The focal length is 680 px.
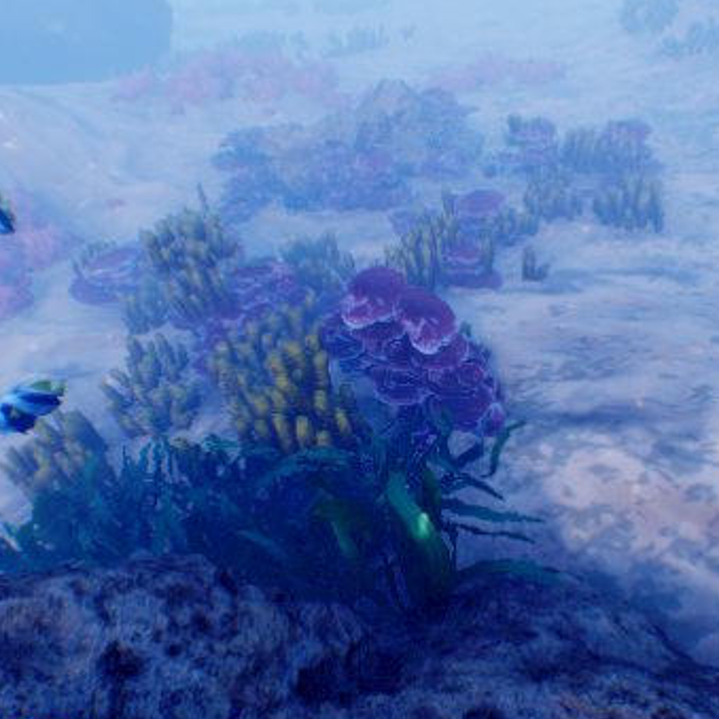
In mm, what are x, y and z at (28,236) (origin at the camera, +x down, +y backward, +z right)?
(-2443, -14553, -6668)

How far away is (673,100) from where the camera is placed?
18674mm

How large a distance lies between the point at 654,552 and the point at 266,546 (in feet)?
9.20

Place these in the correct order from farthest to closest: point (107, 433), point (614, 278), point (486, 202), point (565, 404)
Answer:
point (486, 202), point (614, 278), point (107, 433), point (565, 404)

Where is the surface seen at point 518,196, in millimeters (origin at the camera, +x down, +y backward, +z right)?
(-3434, -14493, 3436)

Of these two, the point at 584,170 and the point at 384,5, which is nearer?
the point at 584,170

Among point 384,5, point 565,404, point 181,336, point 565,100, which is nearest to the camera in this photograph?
point 565,404

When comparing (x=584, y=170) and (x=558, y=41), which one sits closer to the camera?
(x=584, y=170)

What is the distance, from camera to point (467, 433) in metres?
6.49

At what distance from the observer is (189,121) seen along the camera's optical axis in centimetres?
1988

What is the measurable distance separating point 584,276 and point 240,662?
881cm

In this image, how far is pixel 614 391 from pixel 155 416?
5.32m

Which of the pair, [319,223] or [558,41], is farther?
[558,41]

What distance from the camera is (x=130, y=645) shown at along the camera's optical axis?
3080 millimetres

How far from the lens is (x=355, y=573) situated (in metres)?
4.47

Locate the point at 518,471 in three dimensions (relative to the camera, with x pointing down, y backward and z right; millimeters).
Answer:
(1002, -5834, 1416)

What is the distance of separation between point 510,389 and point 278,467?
2621 mm

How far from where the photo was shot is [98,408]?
31.9 ft

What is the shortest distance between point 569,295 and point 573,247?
9.65 feet

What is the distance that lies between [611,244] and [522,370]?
228 inches

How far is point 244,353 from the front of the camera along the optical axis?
341 inches

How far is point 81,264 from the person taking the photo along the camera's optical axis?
1360 cm

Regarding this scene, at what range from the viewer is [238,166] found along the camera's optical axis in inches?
599
